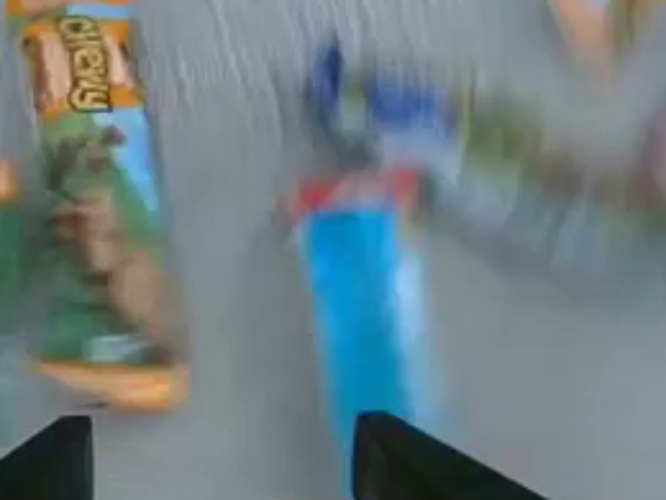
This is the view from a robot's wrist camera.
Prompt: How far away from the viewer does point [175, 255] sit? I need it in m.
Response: approximately 0.244 m

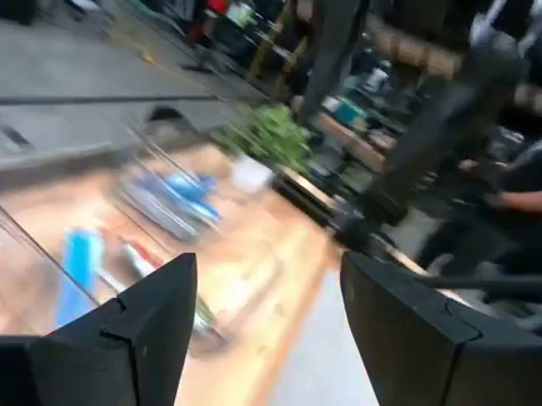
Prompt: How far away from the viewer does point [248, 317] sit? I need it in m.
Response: approximately 0.425 m

